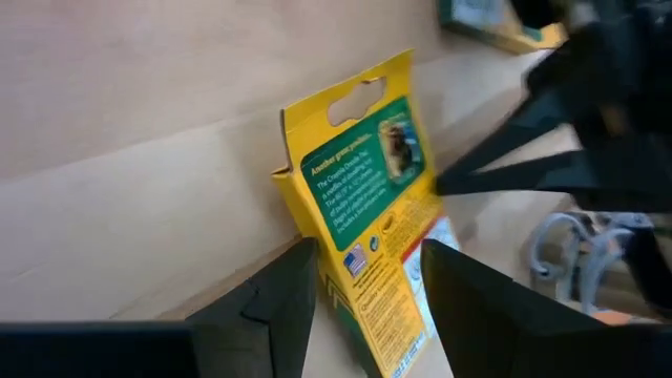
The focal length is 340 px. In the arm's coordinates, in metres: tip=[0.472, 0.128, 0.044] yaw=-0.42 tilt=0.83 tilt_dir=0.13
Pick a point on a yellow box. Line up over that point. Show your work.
Yellow box: pixel (366, 200)
Where the gripper would land: (354, 249)
Error right in the image ≈ 0.005 m
Error up in the image ≈ 0.016 m
Image right, in the arm's axes = (cos(yaw), sin(yaw)) = (cos(-0.42), sin(-0.42)) = (0.913, -0.408)
Image up, in the arm's axes = (-sin(yaw), cos(yaw)) = (0.408, 0.913)
Move = error right × image right + error up × image up = 0.005 × (0.913, -0.408) + 0.016 × (0.408, 0.913) = (0.011, 0.013) m
New position = tip + move = (0.472, 0.128) + (0.011, 0.013) = (0.483, 0.141) m
Distance to move = √(0.011² + 0.013²) = 0.017 m
Lined up before the move (within 0.02 m)? 0.017 < 0.02, so yes
